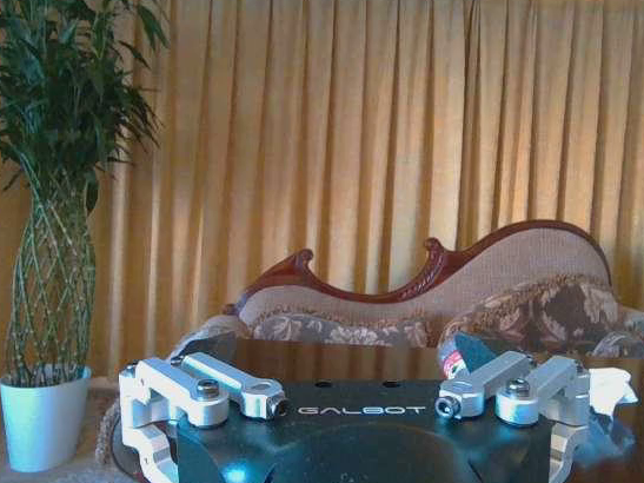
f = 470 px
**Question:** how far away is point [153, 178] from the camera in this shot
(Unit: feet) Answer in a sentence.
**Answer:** It's about 8.3 ft away.

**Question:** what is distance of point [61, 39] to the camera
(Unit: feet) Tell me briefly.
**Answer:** Somewhere near 5.6 ft.

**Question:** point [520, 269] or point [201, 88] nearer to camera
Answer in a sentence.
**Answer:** That would be point [520, 269].

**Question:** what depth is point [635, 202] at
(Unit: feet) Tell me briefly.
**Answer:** Around 8.6 ft.

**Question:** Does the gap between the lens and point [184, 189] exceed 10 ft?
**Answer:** No

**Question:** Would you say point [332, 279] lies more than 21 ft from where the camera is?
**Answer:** No

